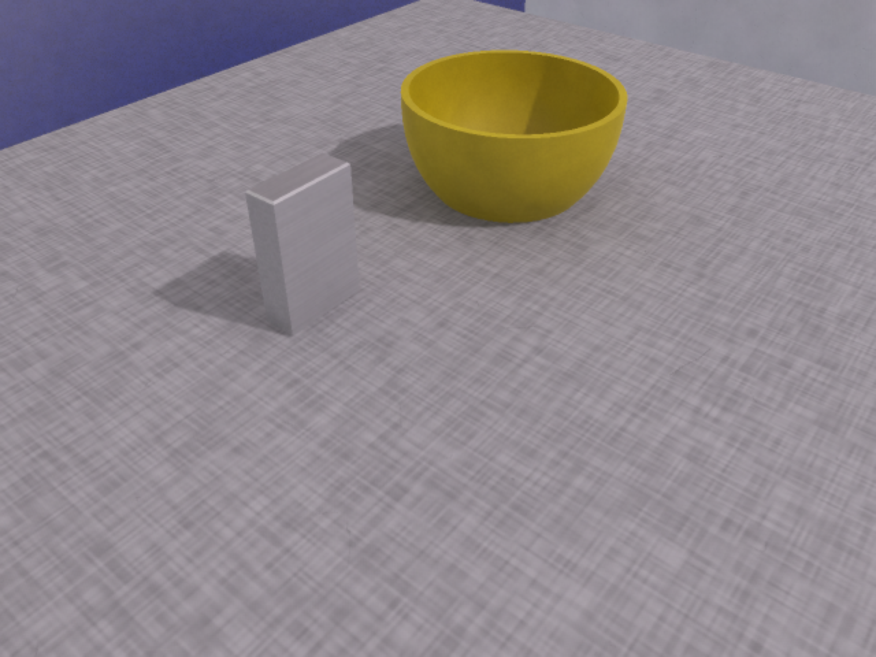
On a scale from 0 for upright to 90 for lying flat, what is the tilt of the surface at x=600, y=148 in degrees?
5

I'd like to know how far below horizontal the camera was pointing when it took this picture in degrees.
39

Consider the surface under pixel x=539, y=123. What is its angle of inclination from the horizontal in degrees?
66

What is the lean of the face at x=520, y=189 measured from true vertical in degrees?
15

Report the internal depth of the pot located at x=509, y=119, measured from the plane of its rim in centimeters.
4.1

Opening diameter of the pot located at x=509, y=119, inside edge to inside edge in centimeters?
9.5

